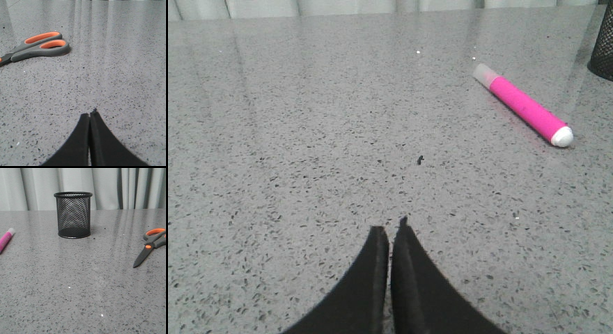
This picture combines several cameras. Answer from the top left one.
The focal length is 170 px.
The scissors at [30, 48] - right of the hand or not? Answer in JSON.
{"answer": false}
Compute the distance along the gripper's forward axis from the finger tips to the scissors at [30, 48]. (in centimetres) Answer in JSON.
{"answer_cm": 17.5}
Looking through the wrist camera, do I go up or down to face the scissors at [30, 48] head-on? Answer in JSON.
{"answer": "up"}
